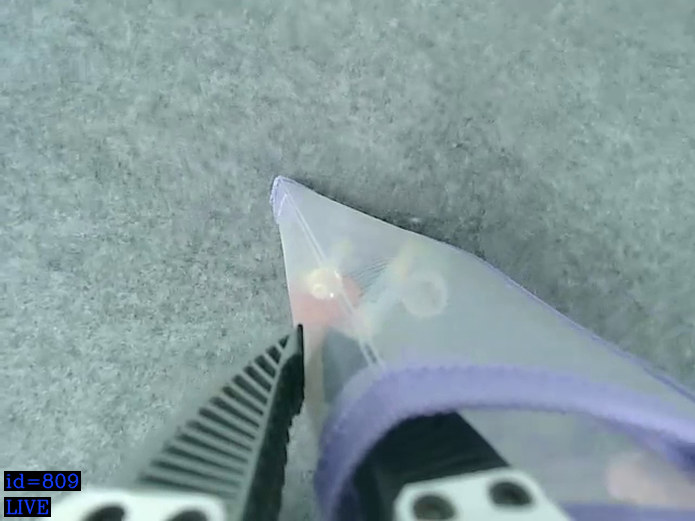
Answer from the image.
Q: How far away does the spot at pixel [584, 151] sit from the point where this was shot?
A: ~32.6 cm
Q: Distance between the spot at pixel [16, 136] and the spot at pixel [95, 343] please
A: ~11.9 cm
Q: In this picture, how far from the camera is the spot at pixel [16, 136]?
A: ~26.3 cm
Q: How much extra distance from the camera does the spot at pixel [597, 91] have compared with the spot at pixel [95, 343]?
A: ~6.9 cm
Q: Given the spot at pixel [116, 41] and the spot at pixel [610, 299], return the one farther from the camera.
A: the spot at pixel [610, 299]
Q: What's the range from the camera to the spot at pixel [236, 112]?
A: ~28.5 cm
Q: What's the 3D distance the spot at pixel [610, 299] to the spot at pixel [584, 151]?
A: ~9.8 cm
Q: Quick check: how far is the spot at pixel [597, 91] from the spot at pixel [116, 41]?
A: ~30.3 cm
